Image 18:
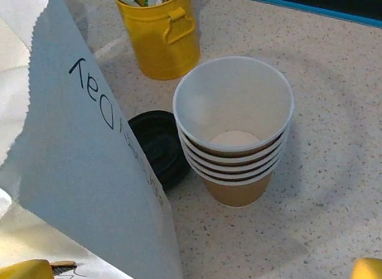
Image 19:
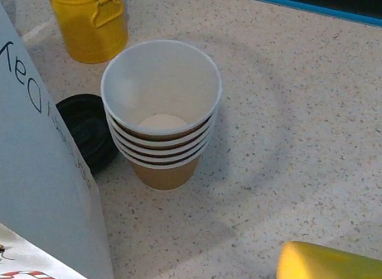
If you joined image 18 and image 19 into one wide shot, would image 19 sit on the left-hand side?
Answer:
no
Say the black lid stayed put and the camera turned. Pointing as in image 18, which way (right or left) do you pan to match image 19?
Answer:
right
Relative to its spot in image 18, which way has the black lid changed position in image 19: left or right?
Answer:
left
